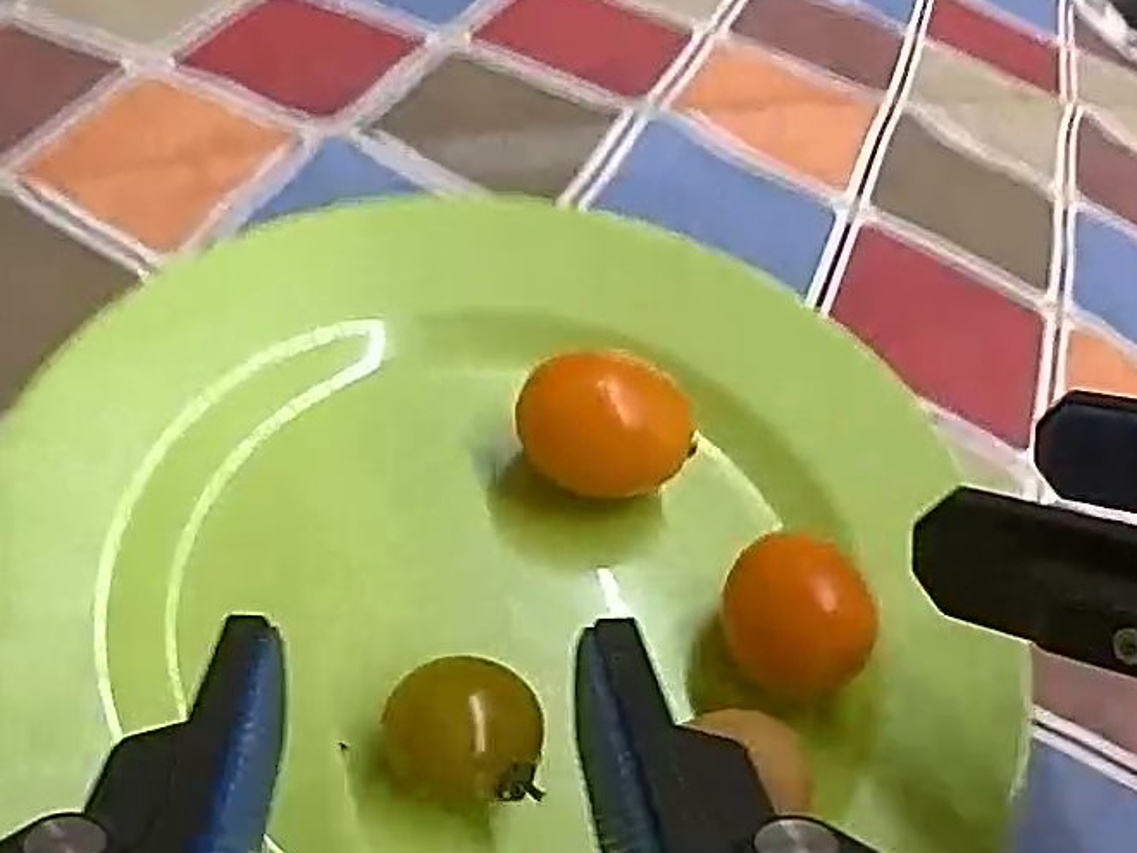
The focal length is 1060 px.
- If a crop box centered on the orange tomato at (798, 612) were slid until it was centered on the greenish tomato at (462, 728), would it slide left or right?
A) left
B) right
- A
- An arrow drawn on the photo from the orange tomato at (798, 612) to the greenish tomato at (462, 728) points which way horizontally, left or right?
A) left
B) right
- A
